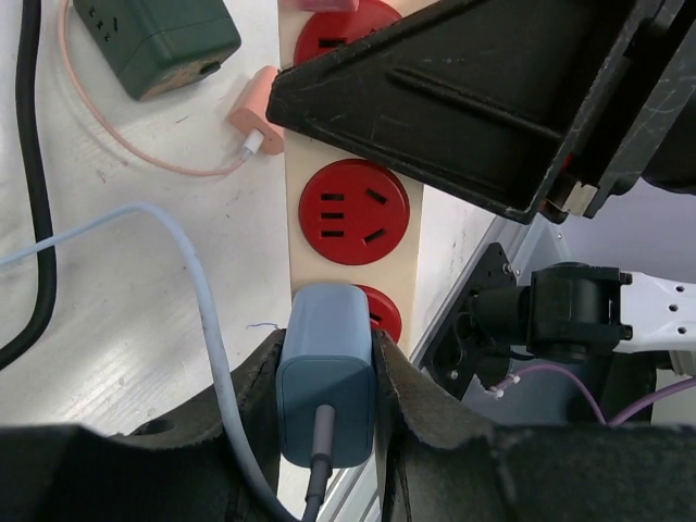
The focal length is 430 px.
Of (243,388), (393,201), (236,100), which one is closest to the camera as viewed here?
(243,388)

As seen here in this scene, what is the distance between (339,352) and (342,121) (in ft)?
0.21

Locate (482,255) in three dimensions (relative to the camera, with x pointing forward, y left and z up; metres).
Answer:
(0.506, -0.152, 0.011)

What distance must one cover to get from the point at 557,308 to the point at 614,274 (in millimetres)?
54

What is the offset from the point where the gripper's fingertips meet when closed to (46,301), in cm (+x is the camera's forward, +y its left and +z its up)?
(5.6, 14.2, 0.6)

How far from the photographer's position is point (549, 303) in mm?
377

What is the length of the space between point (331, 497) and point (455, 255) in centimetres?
27.5

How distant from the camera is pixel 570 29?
10.6 centimetres

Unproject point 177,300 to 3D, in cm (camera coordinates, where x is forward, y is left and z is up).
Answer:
(25.6, 10.7, -2.2)

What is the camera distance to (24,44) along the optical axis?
0.682 feet

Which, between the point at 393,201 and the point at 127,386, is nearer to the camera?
the point at 393,201

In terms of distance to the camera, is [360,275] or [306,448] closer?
[306,448]

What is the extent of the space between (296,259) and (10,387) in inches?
6.35

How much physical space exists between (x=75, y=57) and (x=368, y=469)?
0.35 meters

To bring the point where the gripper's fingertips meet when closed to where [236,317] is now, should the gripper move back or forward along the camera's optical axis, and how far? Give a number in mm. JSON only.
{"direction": "forward", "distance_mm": 134}

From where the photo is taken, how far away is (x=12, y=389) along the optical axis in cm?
19.8

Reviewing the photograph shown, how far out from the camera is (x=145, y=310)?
0.24 metres

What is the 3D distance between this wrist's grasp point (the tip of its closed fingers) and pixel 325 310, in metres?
0.02

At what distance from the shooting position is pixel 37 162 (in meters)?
0.21

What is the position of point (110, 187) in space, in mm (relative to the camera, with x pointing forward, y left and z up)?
(234, 137, 43)

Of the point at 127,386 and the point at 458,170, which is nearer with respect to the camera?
the point at 458,170

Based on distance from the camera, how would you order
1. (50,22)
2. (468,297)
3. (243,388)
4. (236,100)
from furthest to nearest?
(468,297) > (236,100) > (50,22) > (243,388)

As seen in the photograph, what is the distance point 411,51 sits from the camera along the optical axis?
111mm

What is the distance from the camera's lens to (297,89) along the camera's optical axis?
11.7 cm

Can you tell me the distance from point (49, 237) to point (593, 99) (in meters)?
0.23

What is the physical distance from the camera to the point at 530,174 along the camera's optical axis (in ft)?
0.38

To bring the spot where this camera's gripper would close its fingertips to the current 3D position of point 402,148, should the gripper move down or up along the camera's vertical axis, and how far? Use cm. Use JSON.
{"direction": "up", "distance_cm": 5.8}
